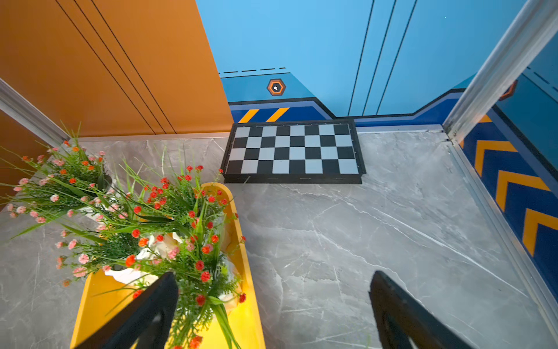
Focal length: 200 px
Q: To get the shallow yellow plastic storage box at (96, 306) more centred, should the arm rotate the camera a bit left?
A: Yes
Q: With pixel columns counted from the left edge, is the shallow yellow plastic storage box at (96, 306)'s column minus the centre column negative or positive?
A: Negative
